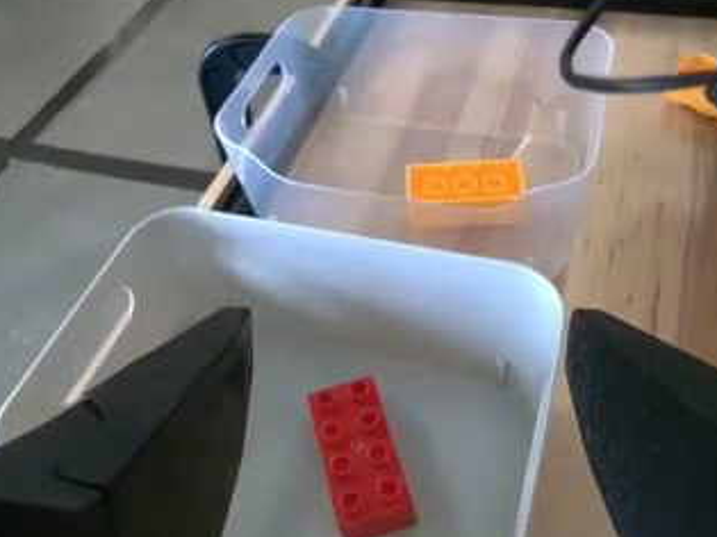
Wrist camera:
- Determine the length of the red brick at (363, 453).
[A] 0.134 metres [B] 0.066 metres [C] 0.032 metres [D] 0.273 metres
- B
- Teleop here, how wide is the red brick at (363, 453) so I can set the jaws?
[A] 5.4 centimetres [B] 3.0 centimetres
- B
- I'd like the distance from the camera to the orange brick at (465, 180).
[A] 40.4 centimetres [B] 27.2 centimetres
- A
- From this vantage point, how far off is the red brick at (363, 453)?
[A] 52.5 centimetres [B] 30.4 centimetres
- B
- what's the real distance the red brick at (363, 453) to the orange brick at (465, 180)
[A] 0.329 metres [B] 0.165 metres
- B
